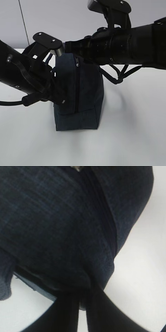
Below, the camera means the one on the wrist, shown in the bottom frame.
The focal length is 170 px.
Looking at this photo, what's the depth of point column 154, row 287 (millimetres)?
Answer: 249
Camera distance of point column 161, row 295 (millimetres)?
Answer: 246
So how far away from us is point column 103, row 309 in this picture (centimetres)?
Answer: 7.9
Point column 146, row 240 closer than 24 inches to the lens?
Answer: Yep
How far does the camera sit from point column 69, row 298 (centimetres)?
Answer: 8.8
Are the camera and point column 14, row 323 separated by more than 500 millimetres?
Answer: Nope
